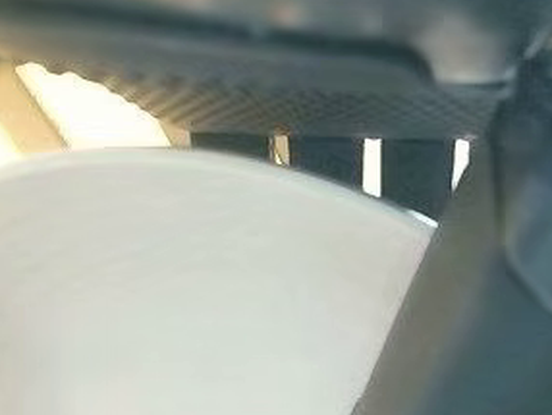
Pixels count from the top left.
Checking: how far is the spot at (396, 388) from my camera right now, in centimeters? About 5.8 cm
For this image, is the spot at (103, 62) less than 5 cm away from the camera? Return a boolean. False
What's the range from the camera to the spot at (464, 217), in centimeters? About 5.1 cm
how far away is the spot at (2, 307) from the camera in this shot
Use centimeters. About 13.4 cm
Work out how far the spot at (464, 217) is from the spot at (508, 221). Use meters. About 0.005 m
